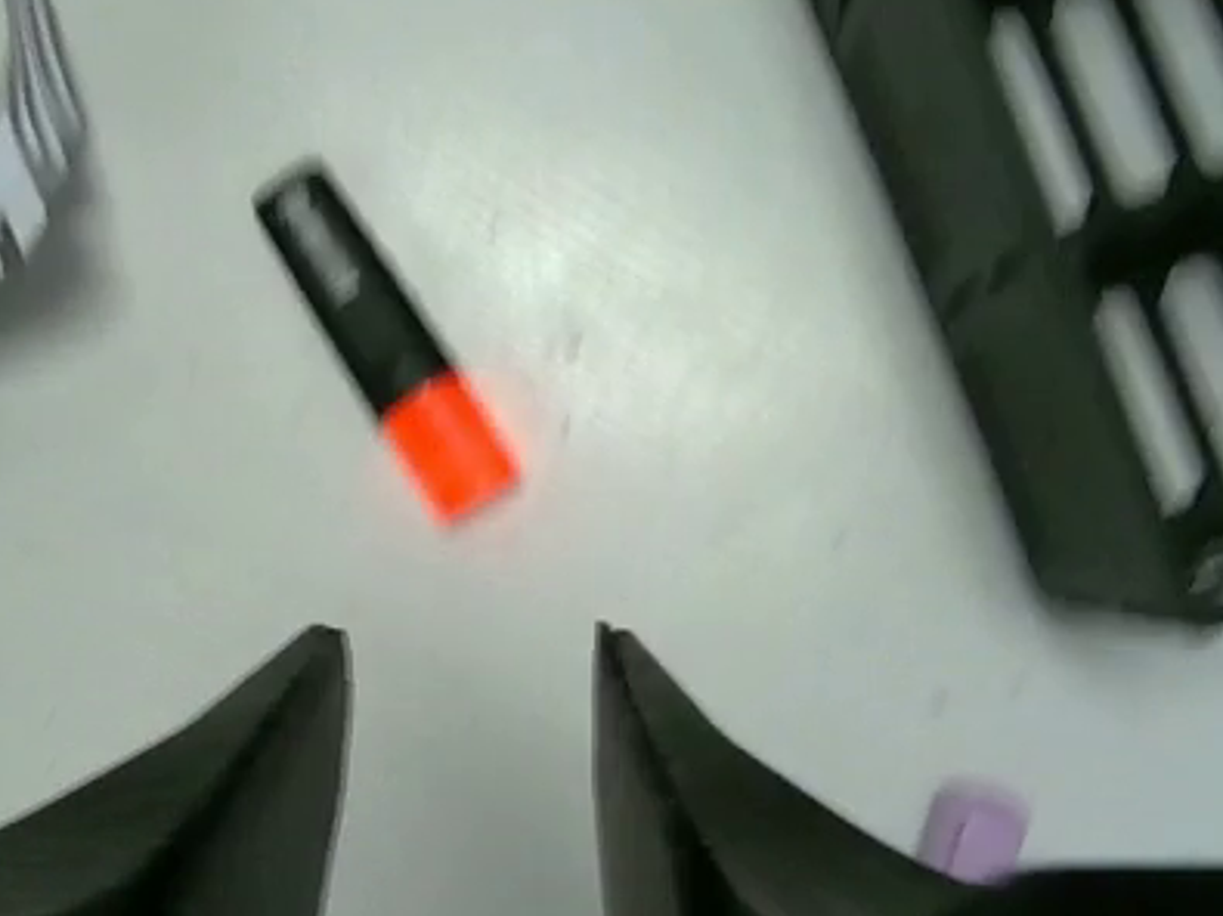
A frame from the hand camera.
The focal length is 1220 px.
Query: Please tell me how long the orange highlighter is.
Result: 0.108 meters
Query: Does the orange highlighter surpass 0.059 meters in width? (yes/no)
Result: no
